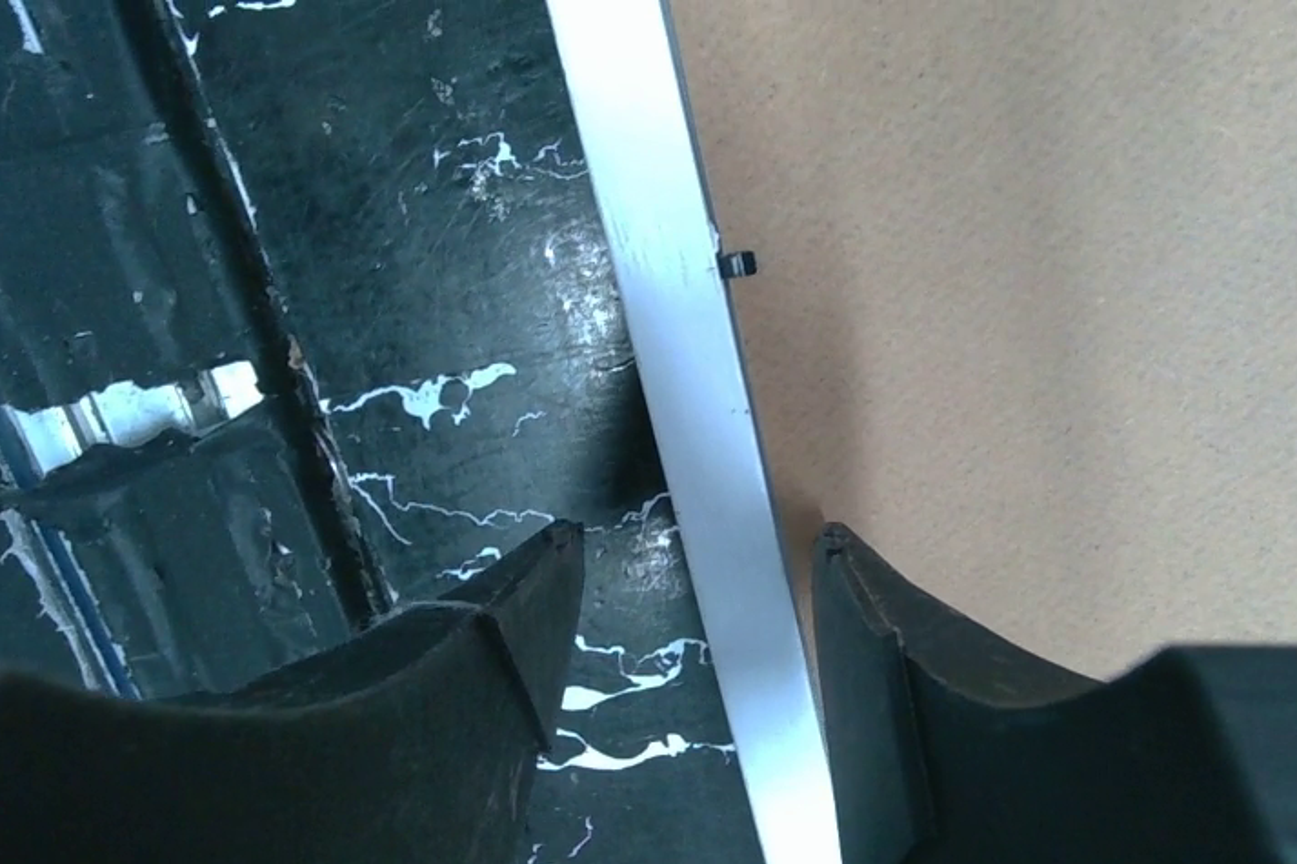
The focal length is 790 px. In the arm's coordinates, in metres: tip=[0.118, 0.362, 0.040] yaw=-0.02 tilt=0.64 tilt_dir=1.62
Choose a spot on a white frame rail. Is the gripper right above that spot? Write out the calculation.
White frame rail: pixel (688, 364)
Going straight down, the gripper lands at: (698, 509)
Offset right in the image ≈ -0.002 m
Offset up in the image ≈ 0.031 m
Image right, in the arm's axes = (cos(yaw), sin(yaw)) = (cos(-0.02), sin(-0.02)) = (1.000, -0.020)
Image up, in the arm's axes = (-sin(yaw), cos(yaw)) = (0.020, 1.000)
Move = offset right × image right + offset up × image up = -0.002 × (1.000, -0.020) + 0.031 × (0.020, 1.000) = (-0.001, 0.031) m
Target = tip + move = (0.118, 0.362) + (-0.001, 0.031) = (0.117, 0.393) m
Length of the move = √((-0.001)² + 0.031²) = 0.031 m
Lined up (within 0.02 m)? 0.031 ≥ 0.02, so no
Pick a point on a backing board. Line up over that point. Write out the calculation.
Backing board: pixel (1145, 328)
Going straight down, the gripper lands at: (698, 509)
Offset right in the image ≈ 0.082 m
Offset up in the image ≈ 0.039 m
Image right, in the arm's axes = (cos(yaw), sin(yaw)) = (cos(-0.02), sin(-0.02)) = (1.000, -0.020)
Image up, in the arm's axes = (-sin(yaw), cos(yaw)) = (0.020, 1.000)
Move = offset right × image right + offset up × image up = 0.082 × (1.000, -0.020) + 0.039 × (0.020, 1.000) = (0.083, 0.037) m
Target = tip + move = (0.118, 0.362) + (0.083, 0.037) = (0.201, 0.399) m
Length of the move = √(0.083² + 0.037²) = 0.091 m
Already lined up (within 0.02 m)? 0.091 ≥ 0.02, so no
